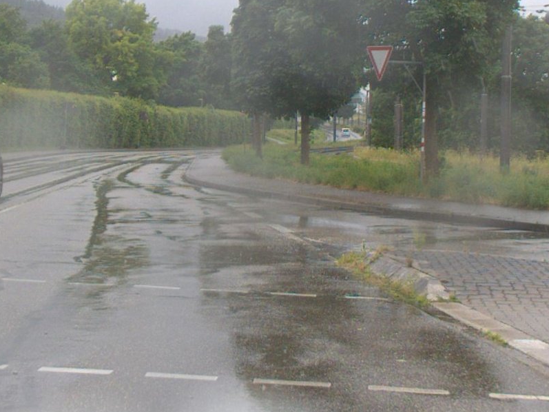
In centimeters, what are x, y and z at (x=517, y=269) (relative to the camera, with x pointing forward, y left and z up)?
(1192, -252, -62)

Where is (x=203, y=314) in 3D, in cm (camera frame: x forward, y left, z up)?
(938, 60, -86)

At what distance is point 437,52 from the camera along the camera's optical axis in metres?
25.6

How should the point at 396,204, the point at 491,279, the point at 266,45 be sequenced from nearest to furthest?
the point at 491,279 → the point at 396,204 → the point at 266,45

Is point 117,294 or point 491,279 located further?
point 491,279

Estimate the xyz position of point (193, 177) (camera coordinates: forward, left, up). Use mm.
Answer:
(36387, 2669, 888)

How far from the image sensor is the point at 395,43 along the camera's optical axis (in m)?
25.2

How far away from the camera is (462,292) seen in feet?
35.7

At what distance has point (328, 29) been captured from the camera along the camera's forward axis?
26224 millimetres

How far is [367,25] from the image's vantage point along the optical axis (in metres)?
26.5

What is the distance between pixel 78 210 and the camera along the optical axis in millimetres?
20578

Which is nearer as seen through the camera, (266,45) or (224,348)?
(224,348)

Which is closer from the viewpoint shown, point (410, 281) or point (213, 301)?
point (213, 301)

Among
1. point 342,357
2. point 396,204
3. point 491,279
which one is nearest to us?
point 342,357

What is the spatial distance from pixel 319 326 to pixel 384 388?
2090 mm

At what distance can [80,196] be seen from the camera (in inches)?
1005

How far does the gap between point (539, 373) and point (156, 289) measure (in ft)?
14.2

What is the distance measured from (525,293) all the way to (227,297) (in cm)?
285

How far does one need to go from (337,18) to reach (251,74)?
11072 millimetres

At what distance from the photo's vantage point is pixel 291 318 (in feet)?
30.8

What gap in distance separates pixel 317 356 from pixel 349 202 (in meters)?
17.2

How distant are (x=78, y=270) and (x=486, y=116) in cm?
5568

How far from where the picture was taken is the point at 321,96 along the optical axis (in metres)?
37.2
